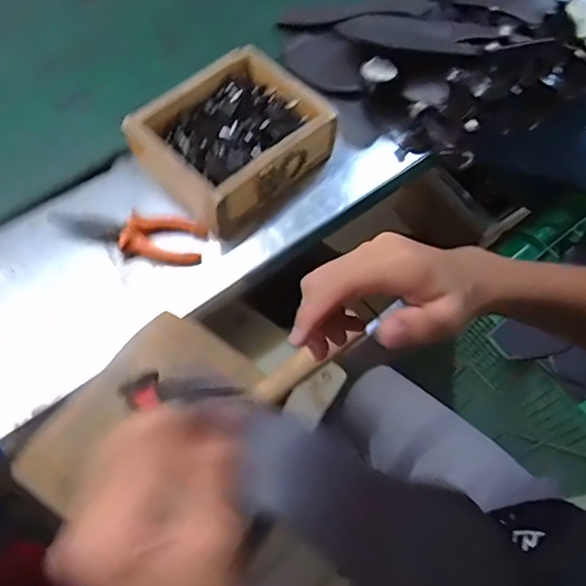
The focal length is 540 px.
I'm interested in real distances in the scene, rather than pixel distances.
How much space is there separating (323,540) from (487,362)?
703mm

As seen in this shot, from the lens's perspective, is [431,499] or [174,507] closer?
[174,507]

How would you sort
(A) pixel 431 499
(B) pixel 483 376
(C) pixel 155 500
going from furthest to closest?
1. (B) pixel 483 376
2. (A) pixel 431 499
3. (C) pixel 155 500

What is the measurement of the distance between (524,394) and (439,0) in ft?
1.929

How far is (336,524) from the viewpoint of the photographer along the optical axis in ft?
0.829

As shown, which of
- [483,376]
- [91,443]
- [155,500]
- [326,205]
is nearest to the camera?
[155,500]

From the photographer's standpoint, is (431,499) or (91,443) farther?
(91,443)

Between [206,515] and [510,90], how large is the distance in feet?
1.949

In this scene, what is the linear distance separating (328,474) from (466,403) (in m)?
0.788

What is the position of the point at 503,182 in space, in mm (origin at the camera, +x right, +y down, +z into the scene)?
(379, -200, 972)

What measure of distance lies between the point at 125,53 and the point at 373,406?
58.1 centimetres

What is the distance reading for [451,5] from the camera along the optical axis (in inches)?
28.01

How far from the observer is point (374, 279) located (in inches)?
11.86

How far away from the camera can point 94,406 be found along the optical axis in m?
0.453

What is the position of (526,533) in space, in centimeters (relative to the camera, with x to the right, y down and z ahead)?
(20.7, 21.3, 47.9)

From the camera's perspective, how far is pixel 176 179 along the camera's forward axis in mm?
565

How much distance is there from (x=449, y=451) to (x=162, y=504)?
0.551 meters

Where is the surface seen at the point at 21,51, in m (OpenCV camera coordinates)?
(-0.347, -0.309, 0.688)

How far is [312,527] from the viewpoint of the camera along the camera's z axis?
0.249 m

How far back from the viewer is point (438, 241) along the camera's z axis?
5.224 ft

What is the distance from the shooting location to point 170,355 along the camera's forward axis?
483 millimetres

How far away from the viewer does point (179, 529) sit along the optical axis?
229 mm
